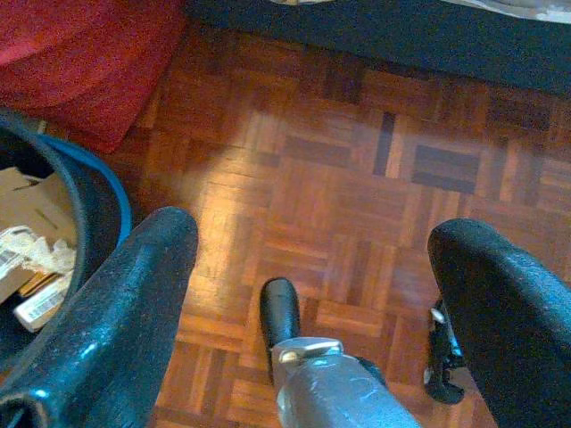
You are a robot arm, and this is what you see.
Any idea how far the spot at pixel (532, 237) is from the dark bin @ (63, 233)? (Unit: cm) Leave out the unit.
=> 81.9
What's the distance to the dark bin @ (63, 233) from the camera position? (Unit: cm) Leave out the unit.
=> 51.4
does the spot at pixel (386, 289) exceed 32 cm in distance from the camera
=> Yep
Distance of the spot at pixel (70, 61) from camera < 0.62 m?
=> Yep
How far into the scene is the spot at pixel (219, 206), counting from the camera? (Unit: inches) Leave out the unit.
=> 26.5
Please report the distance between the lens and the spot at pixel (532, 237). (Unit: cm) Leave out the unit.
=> 69.2
